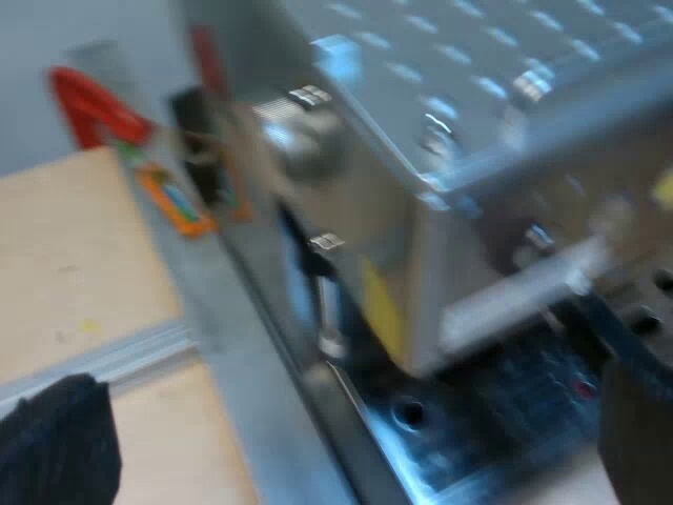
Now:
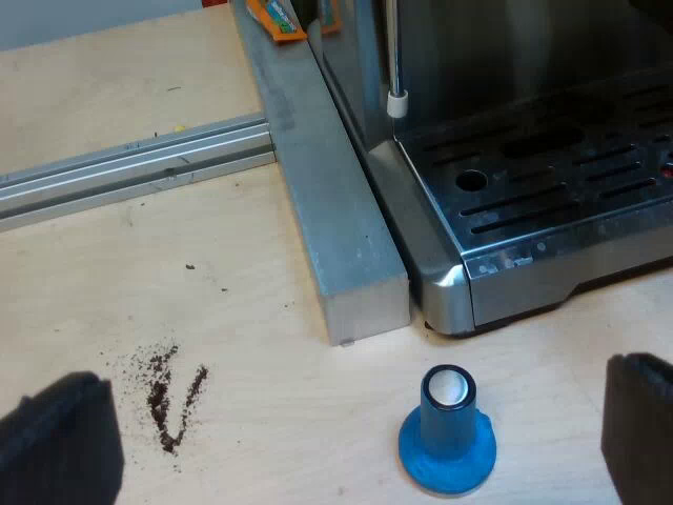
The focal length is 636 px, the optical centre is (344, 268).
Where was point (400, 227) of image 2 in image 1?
[352, 480]
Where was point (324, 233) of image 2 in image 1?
[276, 493]
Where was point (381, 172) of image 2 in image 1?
[322, 407]
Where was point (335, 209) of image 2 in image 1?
[284, 461]
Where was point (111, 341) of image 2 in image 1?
out of view
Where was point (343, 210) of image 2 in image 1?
[292, 462]
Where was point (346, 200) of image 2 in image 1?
[293, 447]
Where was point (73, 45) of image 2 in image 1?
out of view
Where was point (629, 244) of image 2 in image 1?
[561, 473]
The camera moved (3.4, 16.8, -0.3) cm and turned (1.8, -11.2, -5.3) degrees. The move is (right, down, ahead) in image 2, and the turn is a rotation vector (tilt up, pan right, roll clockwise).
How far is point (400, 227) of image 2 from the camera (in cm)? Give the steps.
Same point in image 1: (352, 480)
Lens distortion: small
With the camera's turn undone = (352, 480) rotated by (-1.8, 11.2, 5.3) degrees = (457, 512)
Shift in y = 512 − 227 = 285 px
Pixels from centre = 512 − 268 = 244 px
Depth = (focal length × move down − pixels from centre × move ahead) ÷ shift = (636 × 16.8 − 244 × (-0.3)) ÷ 285 = (10684.8 − (-73.2)) ÷ 285 = 10758 ÷ 285 = 37.7 cm
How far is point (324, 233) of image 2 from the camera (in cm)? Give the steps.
Same point in image 1: (276, 493)
Lens distortion: small
With the camera's turn undone = (276, 493) rotated by (-1.8, 11.2, 5.3) degrees = (379, 513)
Shift in y = 513 − 233 = 280 px
Pixels from centre = 513 − 268 = 245 px
Depth = (focal length × move down − pixels from centre × move ahead) ÷ shift = (636 × 16.8 − 245 × (-0.3)) ÷ 280 = (10684.8 − (-73.5)) ÷ 280 = 10758.3 ÷ 280 = 38.4 cm
